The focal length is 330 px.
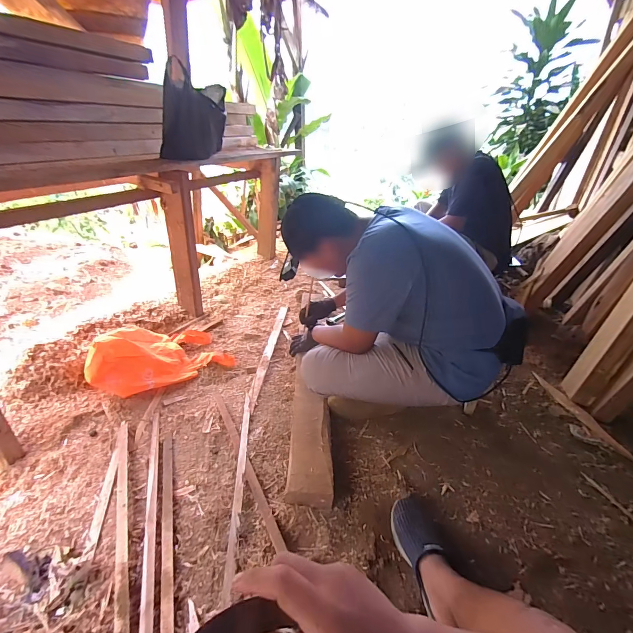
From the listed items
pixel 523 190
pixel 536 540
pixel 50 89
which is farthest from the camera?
pixel 523 190

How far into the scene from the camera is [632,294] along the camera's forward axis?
3.502 feet

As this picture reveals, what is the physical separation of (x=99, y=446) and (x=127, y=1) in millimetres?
2125

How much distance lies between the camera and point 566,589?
75.3 cm

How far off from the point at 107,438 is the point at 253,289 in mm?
1135

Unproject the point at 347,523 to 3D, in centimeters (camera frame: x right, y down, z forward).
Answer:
(7.8, 51.9, 83.2)

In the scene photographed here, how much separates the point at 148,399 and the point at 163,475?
0.35 meters

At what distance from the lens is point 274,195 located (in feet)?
6.82

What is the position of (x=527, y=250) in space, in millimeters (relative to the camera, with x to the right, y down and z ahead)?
(1521, -474, 2391)

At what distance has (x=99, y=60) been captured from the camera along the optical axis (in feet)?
4.40

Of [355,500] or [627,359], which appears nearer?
[355,500]

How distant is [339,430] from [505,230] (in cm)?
154.4

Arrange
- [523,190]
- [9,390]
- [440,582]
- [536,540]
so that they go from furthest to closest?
[523,190]
[9,390]
[536,540]
[440,582]

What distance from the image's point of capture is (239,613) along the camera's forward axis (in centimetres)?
24.2

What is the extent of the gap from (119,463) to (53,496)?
0.525 feet

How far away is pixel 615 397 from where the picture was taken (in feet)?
3.64

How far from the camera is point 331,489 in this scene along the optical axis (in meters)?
0.85

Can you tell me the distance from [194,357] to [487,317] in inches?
43.84

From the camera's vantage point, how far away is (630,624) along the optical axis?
71.0 cm

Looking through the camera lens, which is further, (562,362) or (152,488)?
(562,362)

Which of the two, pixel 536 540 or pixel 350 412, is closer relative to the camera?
pixel 536 540

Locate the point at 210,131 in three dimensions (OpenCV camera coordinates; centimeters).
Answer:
(-43.0, -75.3, 135.1)

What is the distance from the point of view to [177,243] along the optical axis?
1.46m
